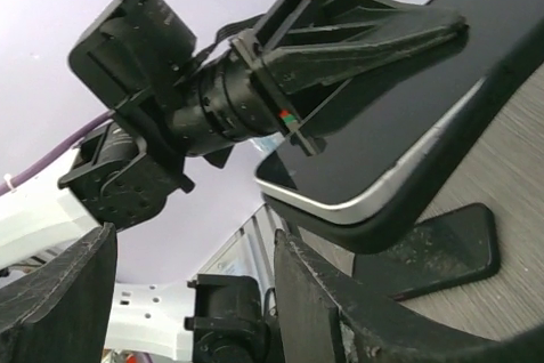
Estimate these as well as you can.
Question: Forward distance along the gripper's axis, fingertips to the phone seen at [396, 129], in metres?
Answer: About 0.036 m.

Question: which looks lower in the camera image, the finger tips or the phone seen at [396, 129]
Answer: The finger tips.

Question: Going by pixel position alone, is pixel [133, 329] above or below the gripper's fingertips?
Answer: Below.

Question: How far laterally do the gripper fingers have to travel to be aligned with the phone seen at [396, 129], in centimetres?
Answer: 6.7 cm to the right.

